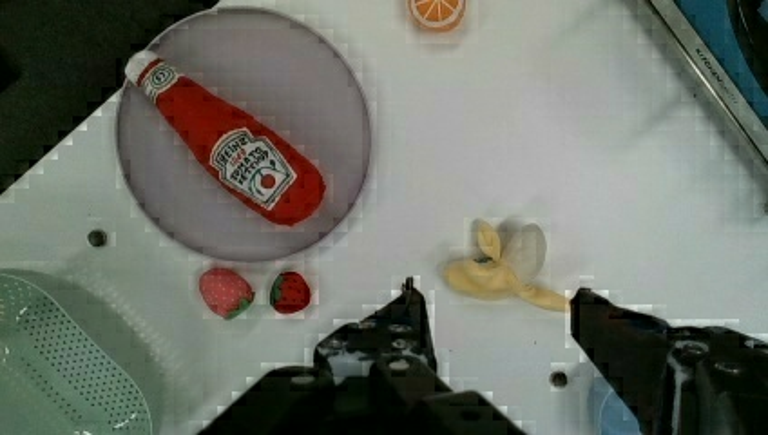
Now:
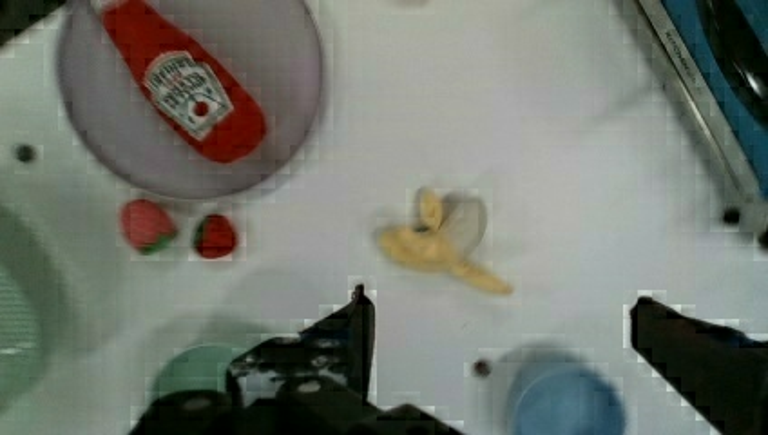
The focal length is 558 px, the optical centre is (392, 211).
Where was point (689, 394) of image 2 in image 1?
on the gripper
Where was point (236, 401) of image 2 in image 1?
on the gripper
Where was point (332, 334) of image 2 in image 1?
on the gripper
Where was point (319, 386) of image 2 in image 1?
on the gripper
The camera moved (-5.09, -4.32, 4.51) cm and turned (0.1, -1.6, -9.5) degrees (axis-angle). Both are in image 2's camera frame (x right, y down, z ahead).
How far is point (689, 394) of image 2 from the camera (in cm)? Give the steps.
Match in image 1: it moves with the camera, so can't triangulate
Depth by eye: about 14.3 cm
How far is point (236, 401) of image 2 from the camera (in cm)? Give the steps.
Match in image 1: it moves with the camera, so can't triangulate
Depth by eye: about 10.6 cm
